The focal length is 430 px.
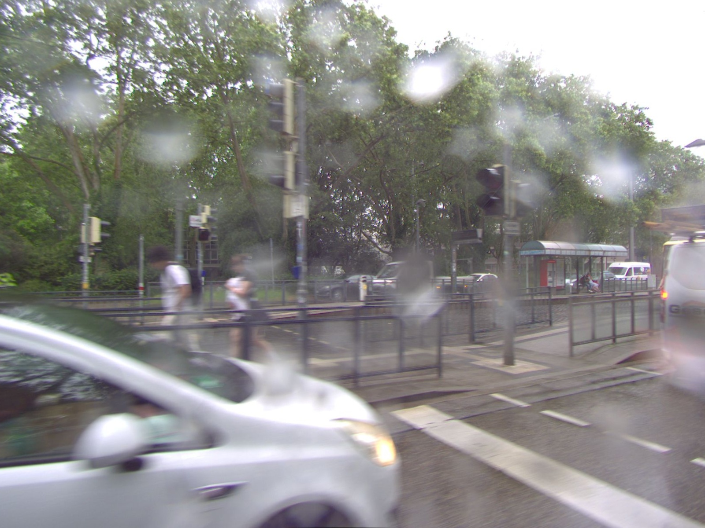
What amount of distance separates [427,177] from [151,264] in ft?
66.1

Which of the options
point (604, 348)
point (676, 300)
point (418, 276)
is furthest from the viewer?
point (418, 276)

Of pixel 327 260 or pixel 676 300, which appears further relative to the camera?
pixel 327 260

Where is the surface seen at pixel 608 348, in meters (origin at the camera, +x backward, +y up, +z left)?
(-7.80, -1.45, -4.53)

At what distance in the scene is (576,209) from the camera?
43.6 metres

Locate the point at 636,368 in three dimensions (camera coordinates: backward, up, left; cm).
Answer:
(-637, -145, -412)

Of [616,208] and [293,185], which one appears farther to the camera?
[616,208]

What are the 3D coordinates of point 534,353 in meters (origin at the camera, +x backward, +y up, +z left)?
(-8.00, -1.56, -3.31)

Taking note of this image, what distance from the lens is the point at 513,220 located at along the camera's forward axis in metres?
7.17

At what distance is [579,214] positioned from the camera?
42.2 m

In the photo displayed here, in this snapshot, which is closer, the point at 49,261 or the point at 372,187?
the point at 49,261

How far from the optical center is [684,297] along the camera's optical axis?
20.2ft

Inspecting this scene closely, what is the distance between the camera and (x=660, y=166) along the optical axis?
53.5 metres

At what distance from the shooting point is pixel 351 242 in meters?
33.3

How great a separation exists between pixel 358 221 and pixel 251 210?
8.22m

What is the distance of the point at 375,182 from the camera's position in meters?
37.8

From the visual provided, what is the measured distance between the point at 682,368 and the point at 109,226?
26.6m

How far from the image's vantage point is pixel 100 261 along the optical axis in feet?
80.3

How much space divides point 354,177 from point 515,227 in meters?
33.4

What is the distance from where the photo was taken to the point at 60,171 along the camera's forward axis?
26.3 meters

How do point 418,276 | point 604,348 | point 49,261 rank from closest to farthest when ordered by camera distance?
1. point 604,348
2. point 418,276
3. point 49,261

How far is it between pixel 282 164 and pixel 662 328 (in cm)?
609

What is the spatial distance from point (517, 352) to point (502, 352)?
3.32 ft
